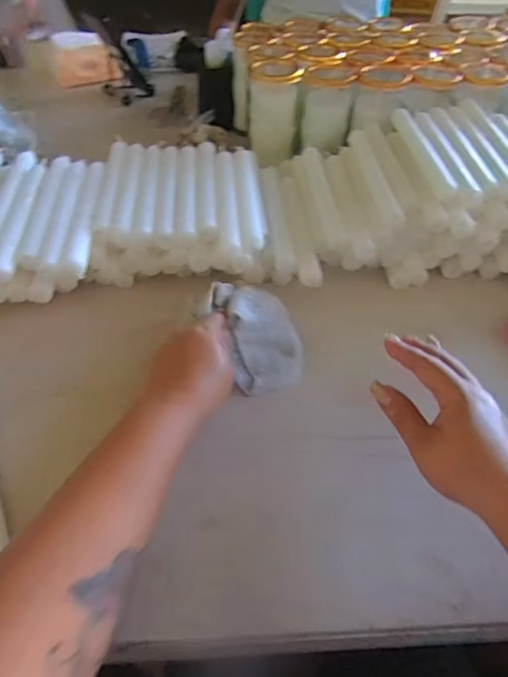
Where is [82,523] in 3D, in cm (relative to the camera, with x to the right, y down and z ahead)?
(-10.3, 11.1, 29.3)

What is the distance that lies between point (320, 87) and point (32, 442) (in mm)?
584

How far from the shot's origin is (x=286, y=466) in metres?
0.432

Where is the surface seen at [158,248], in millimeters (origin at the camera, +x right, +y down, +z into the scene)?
(-104, -98, 529)

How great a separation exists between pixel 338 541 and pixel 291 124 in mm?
570

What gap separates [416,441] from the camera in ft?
1.072

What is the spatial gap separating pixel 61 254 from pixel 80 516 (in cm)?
29.1

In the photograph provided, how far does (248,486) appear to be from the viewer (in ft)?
1.367

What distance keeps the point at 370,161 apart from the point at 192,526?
1.521ft

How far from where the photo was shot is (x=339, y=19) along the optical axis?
0.853m

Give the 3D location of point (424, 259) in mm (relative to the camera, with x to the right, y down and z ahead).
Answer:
(195, -91, 557)

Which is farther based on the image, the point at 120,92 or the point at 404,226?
the point at 120,92

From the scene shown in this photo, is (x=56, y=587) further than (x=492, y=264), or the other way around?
(x=492, y=264)

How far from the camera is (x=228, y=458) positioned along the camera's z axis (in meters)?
0.430

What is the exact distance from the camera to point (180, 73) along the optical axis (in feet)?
3.419

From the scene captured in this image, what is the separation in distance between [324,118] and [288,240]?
26.8 cm

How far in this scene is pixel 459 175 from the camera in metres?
0.520

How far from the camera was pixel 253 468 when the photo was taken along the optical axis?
1.406 feet

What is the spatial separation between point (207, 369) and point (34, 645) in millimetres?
211

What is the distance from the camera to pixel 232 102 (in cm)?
84.5

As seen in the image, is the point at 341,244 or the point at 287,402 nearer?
the point at 287,402

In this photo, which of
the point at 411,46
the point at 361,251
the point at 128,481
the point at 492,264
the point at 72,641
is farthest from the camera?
the point at 411,46

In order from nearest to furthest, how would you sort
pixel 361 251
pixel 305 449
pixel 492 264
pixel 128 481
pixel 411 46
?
pixel 128 481
pixel 305 449
pixel 361 251
pixel 492 264
pixel 411 46
